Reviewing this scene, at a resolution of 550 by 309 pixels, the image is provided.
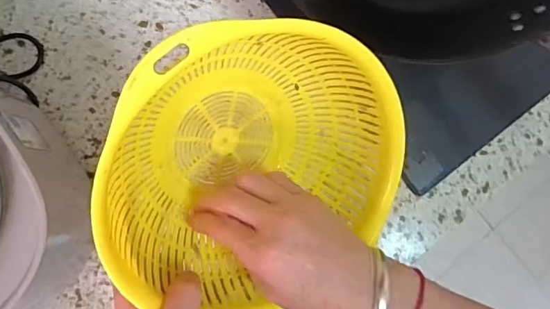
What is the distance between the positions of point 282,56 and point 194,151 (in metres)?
0.101

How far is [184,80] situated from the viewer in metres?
0.312

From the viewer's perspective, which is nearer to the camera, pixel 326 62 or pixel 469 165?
pixel 326 62

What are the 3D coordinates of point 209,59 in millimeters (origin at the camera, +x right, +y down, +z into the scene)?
(-47, -68, 309)

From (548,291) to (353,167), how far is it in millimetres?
1286

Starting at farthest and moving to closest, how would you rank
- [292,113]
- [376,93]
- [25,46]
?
[25,46] > [292,113] > [376,93]

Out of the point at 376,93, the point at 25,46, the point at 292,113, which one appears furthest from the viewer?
the point at 25,46

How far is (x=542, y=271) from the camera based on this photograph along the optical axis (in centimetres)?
134.1

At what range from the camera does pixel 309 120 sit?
37.1 cm

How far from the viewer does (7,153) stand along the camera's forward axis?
1.288 ft

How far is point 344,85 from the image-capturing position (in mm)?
332

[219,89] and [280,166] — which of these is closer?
[219,89]

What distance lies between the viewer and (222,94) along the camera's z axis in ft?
1.112

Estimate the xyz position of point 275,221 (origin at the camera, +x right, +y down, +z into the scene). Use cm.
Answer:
(0.0, 4.3, 29.5)

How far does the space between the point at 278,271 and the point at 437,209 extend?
354mm

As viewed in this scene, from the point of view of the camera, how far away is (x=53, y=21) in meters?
0.561

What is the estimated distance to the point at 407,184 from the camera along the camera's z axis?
22.40 inches

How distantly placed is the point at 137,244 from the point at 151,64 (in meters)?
0.145

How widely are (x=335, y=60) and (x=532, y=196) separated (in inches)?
48.94

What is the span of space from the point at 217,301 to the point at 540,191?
1282mm

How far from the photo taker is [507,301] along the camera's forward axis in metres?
1.318

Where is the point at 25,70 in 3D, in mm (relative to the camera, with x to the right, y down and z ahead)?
(-322, -109, 553)
